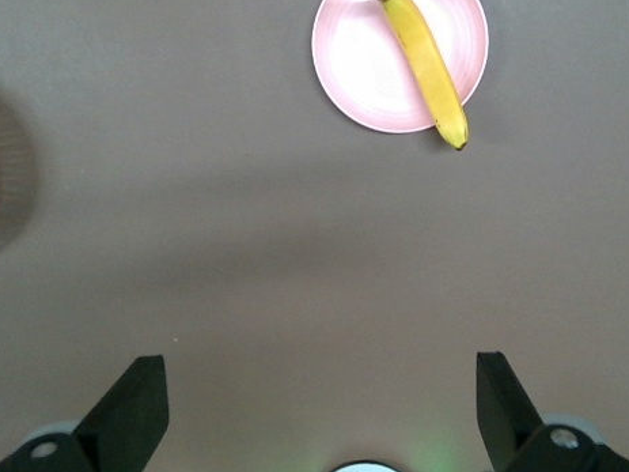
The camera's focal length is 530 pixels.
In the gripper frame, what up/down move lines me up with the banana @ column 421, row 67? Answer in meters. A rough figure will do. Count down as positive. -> -0.12
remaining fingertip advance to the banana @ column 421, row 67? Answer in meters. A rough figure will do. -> 0.41
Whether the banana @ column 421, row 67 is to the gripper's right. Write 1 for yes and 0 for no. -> 1
